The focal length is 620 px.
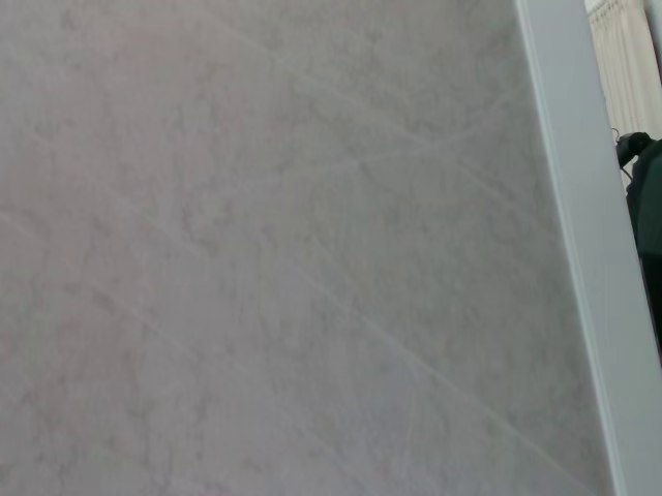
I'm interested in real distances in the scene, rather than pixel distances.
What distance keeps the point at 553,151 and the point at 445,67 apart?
11.4cm

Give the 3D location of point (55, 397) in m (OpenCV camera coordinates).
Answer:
(-0.215, 0.113, 0.482)

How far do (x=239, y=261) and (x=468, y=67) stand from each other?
24.8 centimetres

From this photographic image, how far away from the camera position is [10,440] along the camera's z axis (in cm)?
47.8

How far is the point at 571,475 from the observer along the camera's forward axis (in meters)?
0.51

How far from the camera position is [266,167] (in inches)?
19.79

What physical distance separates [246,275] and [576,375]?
0.28 m

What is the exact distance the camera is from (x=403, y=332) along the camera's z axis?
502 mm

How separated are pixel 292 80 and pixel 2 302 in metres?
0.28

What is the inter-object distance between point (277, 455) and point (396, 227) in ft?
0.66

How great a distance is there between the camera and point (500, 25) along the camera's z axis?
530 mm

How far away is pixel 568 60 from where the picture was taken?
0.53 metres

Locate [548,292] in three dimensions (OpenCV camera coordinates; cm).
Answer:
(17.3, 3.6, 51.7)

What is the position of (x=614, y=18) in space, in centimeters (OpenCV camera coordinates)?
(120.9, -101.2, 276.1)

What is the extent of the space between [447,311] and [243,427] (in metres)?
0.18

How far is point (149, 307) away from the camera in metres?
0.49

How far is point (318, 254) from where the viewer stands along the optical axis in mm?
499

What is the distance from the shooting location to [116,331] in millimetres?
486
